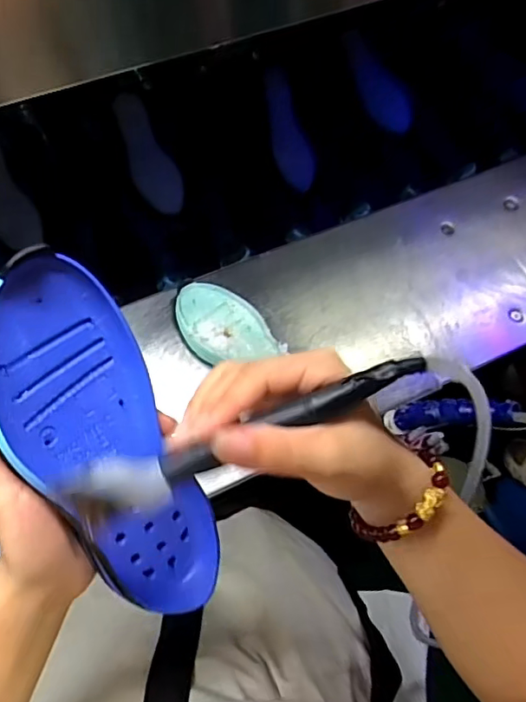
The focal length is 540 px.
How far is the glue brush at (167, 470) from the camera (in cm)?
23.9
